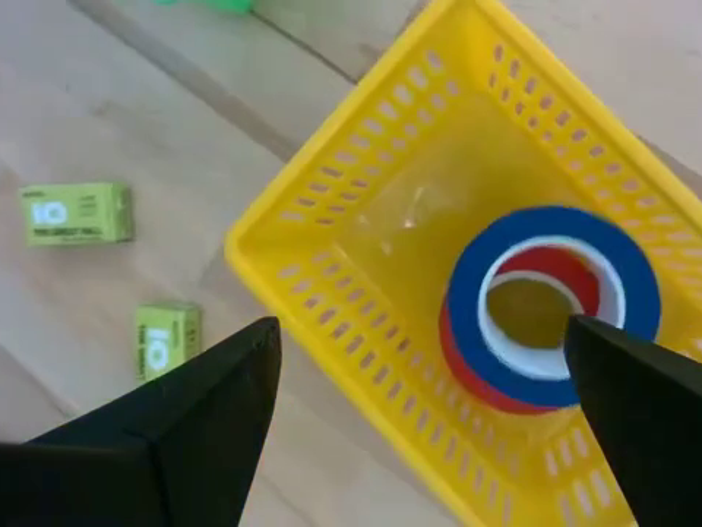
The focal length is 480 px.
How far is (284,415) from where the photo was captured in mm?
230

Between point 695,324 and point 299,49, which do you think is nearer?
point 695,324

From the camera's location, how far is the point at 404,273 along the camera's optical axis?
7.96 inches

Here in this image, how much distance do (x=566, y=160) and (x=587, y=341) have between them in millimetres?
95

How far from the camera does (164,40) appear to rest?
222mm

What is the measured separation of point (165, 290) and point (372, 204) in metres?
0.113

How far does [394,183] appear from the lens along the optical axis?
19.8 centimetres

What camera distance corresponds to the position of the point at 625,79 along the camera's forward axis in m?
0.168

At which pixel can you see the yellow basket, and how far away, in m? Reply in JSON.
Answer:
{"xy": [364, 205], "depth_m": 0.202}

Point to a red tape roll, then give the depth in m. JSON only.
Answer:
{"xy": [496, 394], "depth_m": 0.157}

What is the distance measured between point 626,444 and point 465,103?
139 mm

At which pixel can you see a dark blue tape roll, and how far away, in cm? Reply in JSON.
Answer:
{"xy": [555, 315], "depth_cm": 18.5}

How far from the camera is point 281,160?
0.699 feet

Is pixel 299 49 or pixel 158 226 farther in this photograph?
pixel 158 226

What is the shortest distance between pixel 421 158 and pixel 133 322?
16.6cm

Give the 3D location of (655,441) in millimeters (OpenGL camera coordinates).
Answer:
(50, -29, -73)

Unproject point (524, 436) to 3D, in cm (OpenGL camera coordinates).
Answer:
(7.3, -7.3, -19.4)

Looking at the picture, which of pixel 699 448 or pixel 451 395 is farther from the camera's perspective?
pixel 451 395

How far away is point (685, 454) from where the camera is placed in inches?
2.64

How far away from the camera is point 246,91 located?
21.4cm
